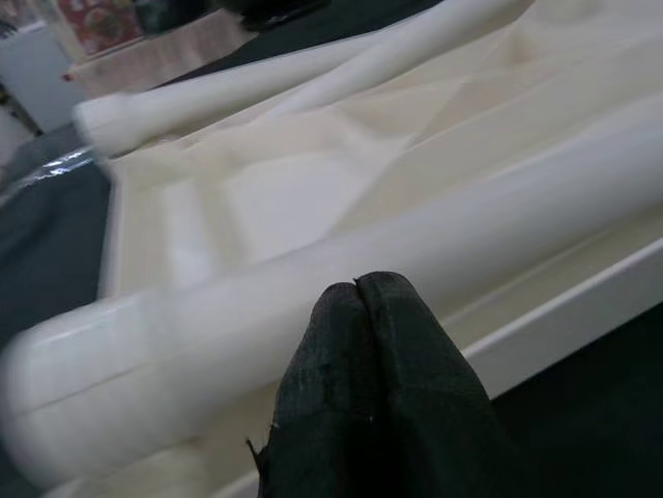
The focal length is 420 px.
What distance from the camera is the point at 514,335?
130 mm

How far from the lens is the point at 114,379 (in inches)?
4.07

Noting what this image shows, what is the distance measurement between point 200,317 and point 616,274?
0.412ft

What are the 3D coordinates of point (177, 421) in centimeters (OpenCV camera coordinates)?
(-4.0, 4.4, 10.8)

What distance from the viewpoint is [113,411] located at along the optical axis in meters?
0.10

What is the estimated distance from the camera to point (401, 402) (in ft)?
0.20

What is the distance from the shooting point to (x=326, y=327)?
0.07 metres

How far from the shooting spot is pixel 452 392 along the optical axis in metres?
0.06

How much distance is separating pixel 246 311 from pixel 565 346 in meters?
0.11

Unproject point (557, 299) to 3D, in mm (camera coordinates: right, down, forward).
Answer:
(68, 15, 130)

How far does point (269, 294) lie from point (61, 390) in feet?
0.18

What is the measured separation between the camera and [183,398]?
4.20 inches

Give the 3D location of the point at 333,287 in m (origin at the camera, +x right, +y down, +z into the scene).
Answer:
(-0.001, 0.008, 0.091)

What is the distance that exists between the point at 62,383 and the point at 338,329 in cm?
7.5

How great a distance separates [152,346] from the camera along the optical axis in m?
0.11

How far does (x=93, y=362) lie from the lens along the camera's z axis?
4.13 inches
